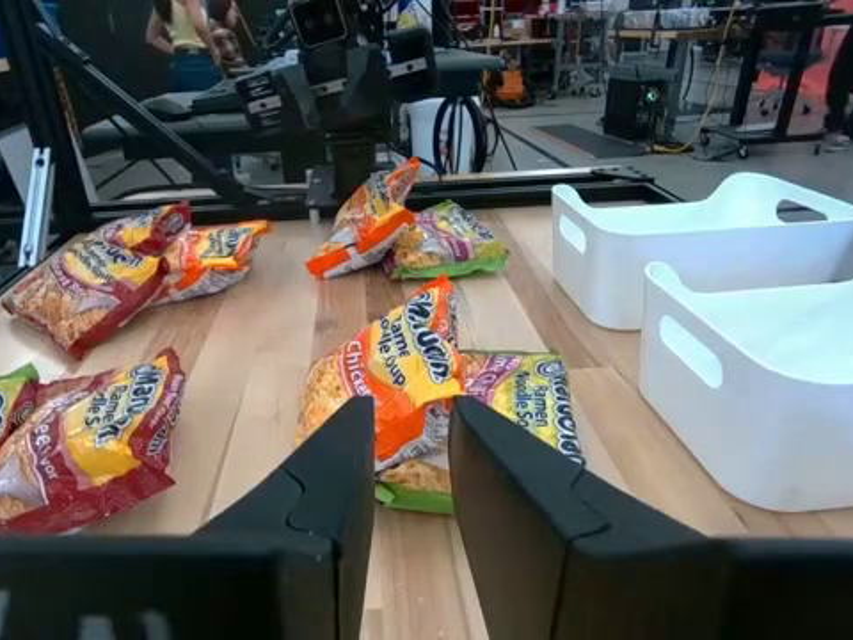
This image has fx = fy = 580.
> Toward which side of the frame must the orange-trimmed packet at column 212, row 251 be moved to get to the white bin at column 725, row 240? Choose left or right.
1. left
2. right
2
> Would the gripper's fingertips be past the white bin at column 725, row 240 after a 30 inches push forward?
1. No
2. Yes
2
